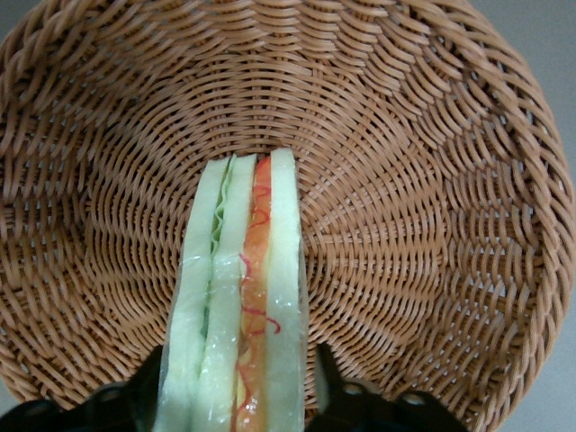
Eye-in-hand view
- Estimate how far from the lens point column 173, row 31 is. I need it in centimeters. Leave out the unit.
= 16.6
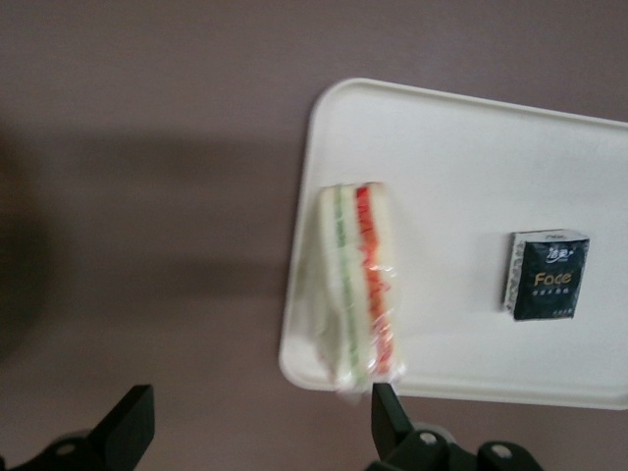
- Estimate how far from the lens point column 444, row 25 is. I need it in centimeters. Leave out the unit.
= 27.4
